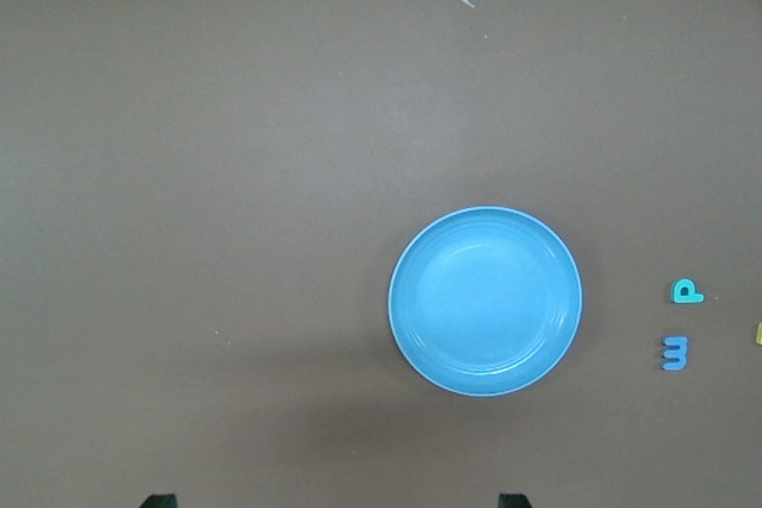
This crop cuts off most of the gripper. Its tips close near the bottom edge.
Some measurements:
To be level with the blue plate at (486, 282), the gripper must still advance 41 centimetres.
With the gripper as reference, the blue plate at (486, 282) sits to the right.
